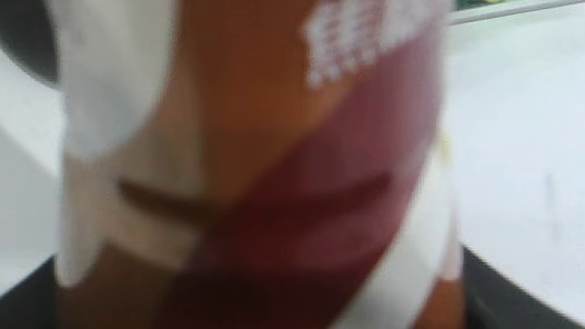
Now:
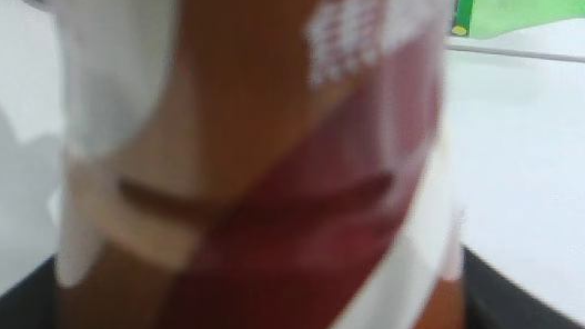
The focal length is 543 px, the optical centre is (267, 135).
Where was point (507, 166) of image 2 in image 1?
out of view
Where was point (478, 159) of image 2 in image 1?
[565, 119]
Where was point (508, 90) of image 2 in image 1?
[578, 39]
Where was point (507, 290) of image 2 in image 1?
on the gripper
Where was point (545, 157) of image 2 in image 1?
out of view
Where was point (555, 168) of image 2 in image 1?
out of view
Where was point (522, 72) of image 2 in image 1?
out of view
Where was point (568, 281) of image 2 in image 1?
out of view
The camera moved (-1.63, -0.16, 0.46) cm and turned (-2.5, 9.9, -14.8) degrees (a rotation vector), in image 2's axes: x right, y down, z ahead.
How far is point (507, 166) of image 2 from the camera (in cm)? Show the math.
Same point in image 1: out of view, so can't triangulate
Estimated depth ≈ 32.3 cm
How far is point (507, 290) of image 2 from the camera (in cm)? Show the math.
Same point in image 1: it moves with the camera, so can't triangulate
Estimated depth ≈ 8.5 cm
